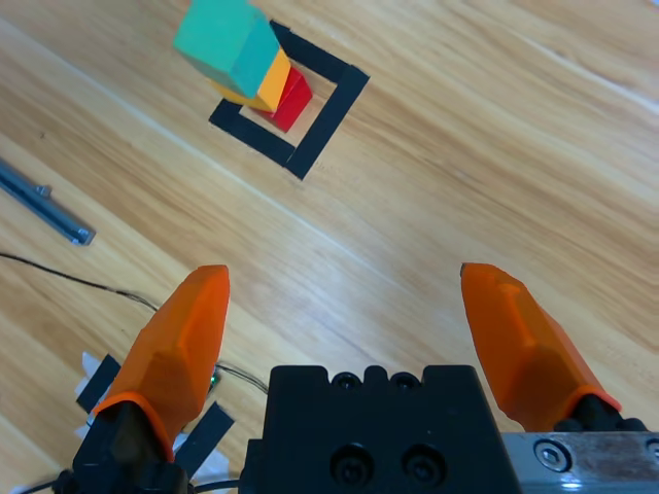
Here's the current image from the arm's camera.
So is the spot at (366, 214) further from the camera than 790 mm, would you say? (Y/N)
N

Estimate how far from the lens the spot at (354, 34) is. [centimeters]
Looks like 33.6 cm.

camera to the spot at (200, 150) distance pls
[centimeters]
Around 35.5 cm.

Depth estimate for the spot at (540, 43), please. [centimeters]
I'd say 31.2 cm.

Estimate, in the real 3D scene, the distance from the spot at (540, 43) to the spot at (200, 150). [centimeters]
Roughly 29.2 cm.

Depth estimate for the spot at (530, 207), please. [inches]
12.3 in or so.

